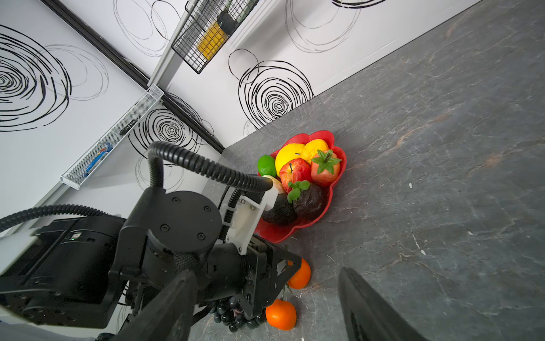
(1) Are the jaws nearer the red apple at (296, 169) or the green fruit at (265, 164)?
Solution: The red apple
